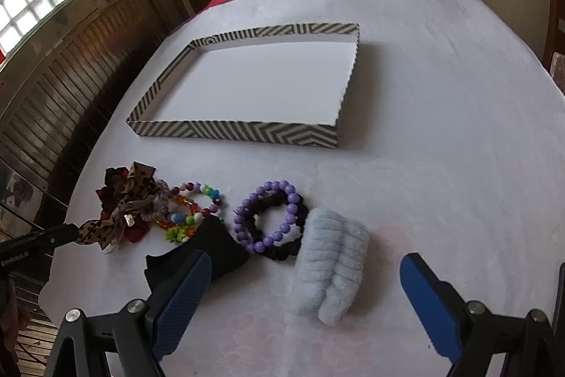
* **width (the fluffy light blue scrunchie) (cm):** 5
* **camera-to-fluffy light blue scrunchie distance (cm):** 17
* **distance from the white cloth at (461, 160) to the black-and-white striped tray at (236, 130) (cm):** 25
